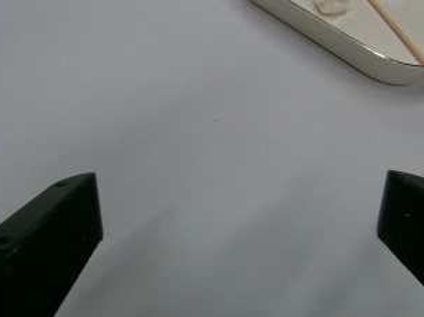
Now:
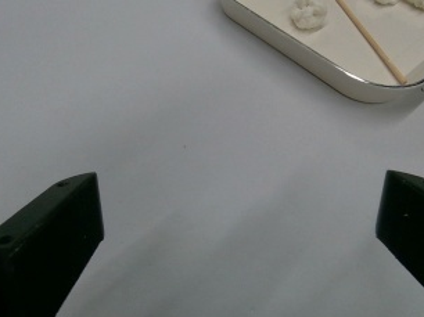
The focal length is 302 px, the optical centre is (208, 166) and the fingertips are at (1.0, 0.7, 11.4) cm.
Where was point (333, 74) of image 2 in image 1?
[357, 52]
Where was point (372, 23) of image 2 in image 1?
[393, 10]
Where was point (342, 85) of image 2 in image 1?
[366, 65]
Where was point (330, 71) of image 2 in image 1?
[354, 50]
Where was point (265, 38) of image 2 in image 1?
[290, 20]
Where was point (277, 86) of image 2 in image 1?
[302, 66]
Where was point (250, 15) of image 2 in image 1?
out of view
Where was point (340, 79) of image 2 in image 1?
[364, 58]
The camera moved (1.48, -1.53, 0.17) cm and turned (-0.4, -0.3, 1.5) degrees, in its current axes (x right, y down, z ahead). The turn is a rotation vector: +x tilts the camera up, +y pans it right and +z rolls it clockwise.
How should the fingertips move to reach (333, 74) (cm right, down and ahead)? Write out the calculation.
Same point in image 1: (357, 52)
Lens distortion: small
Corrected for the turn = (357, 52) rotated by (0.4, 0.3, -1.5) degrees = (356, 45)
Parallax in y = 45 − 74 = -29 px
Pixels from centre = 45 − 166 = -121 px
Depth = (focal length × move down − pixels from centre × move ahead) ÷ parallax = (302 × (-1.53) − (-121) × 0.17) ÷ (-29) = (-462.06 − (-20.57)) ÷ (-29) = -441.49 ÷ (-29) = 15.2 cm
Right of the camera = (x − centre x) × depth ÷ focal length = (333 − 208) × 15.2 ÷ 302 = 6.3 cm
Down from the camera = (y − centre y) × depth ÷ focal length = (74 − 166) × 15.2 ÷ 302 = -4.6 cm
From the fingertips = (right, down, depth) − fingertips = (6.3, -4.6, 15.2) − (1.0, 0.7, 11.4) = (5.3, -5.3, 3.8) cm
Would the fingertips close on that exact spot? no
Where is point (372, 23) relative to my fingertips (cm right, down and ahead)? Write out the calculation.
Same point in image 1: (393, 10)
Lens distortion: small
Corrected for the turn = (393, 10) rotated by (0.4, 0.3, -1.5) degrees = (392, 2)
Parallax in y = 2 − 23 = -21 px
Pixels from centre = 2 − 166 = -164 px
Depth = (focal length × move down − pixels from centre × move ahead) ÷ parallax = (302 × (-1.53) − (-164) × 0.17) ÷ (-21) = (-462.06 − (-27.88)) ÷ (-21) = -434.18 ÷ (-21) = 20.7 cm
Right of the camera ≈ 11.4 cm
Down from the camera ≈ -10.0 cm
From the fingertips = (right, down, depth) − fingertips = (11.4, -10.0, 20.7) − (1.0, 0.7, 11.4) = (10.4, -10.7, 9.3) cm
Would the fingertips close on that exact spot? no
